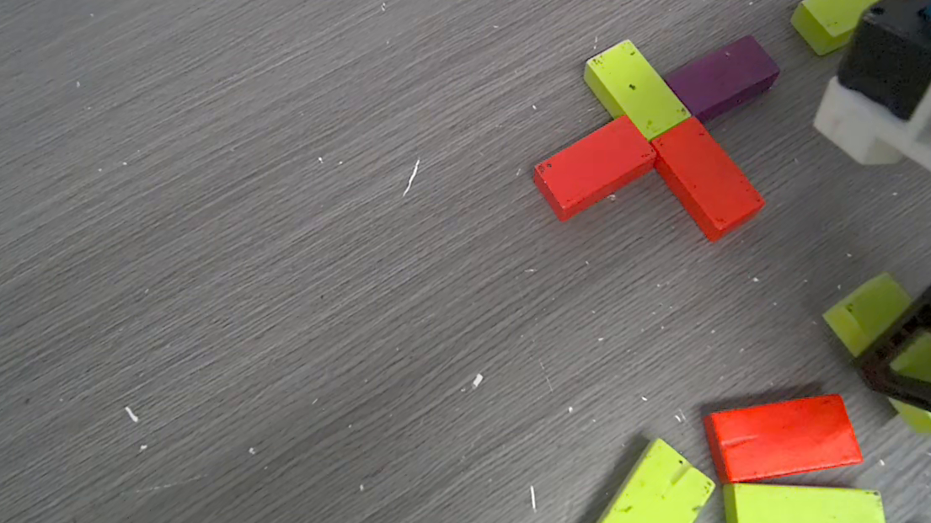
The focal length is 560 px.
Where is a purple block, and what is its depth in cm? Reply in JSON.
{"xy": [733, 75], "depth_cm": 31.4}
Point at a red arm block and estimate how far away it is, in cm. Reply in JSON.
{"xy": [609, 159], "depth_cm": 30.2}
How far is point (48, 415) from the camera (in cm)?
29.2
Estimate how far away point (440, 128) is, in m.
0.335
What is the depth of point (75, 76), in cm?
37.6
